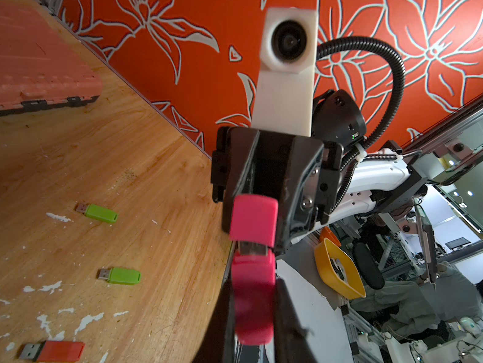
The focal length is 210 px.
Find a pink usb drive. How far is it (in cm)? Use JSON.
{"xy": [251, 272], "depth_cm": 8.0}
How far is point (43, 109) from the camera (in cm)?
36.4
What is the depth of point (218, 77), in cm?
62.8
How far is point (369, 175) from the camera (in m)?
0.349
